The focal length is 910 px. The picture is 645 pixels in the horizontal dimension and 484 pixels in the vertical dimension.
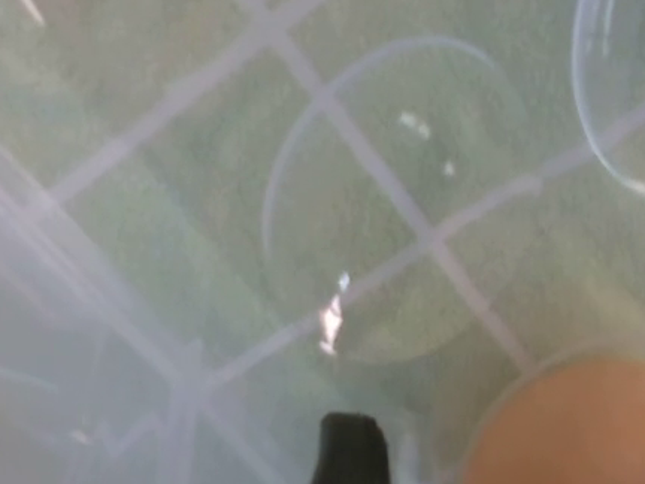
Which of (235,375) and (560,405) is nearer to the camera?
(560,405)

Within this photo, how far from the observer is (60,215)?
13.6cm

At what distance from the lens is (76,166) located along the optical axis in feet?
0.434

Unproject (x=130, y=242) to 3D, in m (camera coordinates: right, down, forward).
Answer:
(-0.029, 0.000, 0.138)

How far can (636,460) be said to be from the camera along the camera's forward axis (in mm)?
118

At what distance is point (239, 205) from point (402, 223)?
2.5 centimetres

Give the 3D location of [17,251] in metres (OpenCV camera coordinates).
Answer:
(-0.047, 0.001, 0.138)

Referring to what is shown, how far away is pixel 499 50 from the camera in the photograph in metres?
0.126

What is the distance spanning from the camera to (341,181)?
5.29 inches

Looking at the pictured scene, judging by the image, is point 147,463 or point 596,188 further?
point 147,463

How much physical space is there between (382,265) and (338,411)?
2.9 cm

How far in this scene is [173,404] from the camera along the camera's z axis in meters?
0.151

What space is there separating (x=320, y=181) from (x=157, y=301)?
0.033 m

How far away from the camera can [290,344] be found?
5.78 inches

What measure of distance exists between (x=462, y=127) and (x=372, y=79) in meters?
0.015

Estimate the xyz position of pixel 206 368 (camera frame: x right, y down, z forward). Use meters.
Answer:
(-0.019, 0.021, 0.148)

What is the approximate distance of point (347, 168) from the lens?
0.133 meters

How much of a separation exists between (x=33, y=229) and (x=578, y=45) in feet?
0.270

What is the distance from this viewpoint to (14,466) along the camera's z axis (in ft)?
0.513

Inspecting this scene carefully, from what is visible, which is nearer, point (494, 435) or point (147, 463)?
point (494, 435)

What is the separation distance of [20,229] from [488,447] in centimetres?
7.8
